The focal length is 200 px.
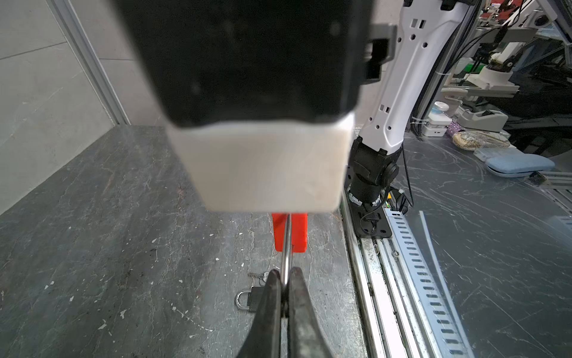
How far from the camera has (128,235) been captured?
386 mm

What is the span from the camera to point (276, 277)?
89 mm

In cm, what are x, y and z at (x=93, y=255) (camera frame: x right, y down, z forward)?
(-34.2, 14.3, 35.6)

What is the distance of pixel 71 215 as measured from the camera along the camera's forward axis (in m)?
0.415

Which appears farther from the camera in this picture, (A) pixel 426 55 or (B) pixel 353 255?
(B) pixel 353 255

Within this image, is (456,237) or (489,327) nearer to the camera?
(489,327)

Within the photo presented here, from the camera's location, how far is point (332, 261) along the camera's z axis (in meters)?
0.360

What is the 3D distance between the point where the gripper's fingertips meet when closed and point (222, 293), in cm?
27.8

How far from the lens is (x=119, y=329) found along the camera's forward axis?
28.2 cm

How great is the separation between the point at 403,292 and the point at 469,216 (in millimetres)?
253

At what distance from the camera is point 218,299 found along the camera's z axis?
31.2cm

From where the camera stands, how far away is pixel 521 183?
1.676 feet

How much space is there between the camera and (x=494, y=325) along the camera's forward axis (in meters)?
0.295

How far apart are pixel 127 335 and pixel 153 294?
0.050 meters

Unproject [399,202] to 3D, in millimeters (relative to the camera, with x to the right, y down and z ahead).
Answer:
(260, 70, 459)

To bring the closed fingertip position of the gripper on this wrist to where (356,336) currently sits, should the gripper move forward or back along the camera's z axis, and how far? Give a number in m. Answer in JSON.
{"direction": "forward", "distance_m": 0.190}

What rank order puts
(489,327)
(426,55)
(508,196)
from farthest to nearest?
(508,196), (489,327), (426,55)

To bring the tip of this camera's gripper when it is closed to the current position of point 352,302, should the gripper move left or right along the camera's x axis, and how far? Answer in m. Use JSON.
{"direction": "right", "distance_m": 0.106}

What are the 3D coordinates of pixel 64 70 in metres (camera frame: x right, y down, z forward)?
(-0.592, -0.246, 0.534)

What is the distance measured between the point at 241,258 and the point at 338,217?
0.210m

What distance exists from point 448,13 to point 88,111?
86.9 centimetres

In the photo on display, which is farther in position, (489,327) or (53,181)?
(53,181)

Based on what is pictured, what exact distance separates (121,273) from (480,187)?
787mm

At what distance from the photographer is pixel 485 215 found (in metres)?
0.437

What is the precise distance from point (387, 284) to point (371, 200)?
0.485 feet

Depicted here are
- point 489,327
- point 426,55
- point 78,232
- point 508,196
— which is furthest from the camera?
point 508,196

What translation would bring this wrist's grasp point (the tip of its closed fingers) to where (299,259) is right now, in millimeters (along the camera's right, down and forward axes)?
(26, 100, 267)
